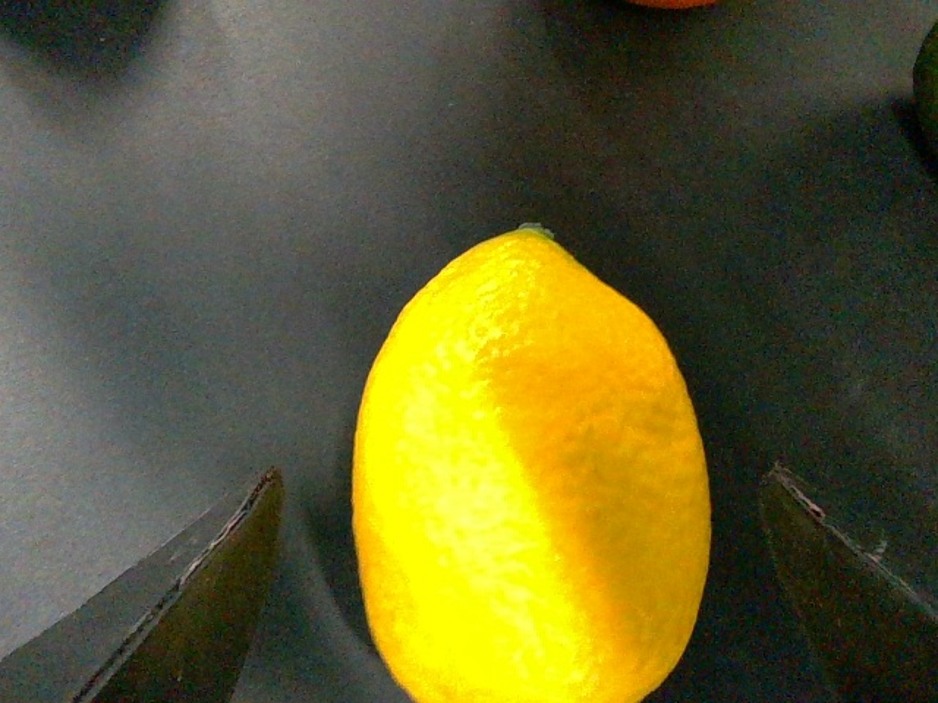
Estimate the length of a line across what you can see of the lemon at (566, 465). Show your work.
Physical size: about 5.5 cm
Endpoints: (355, 465), (704, 465)
Apparent size = 704 - 355 = 349 px
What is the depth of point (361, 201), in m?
0.148
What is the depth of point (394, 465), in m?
0.085
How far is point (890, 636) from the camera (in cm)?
7.3
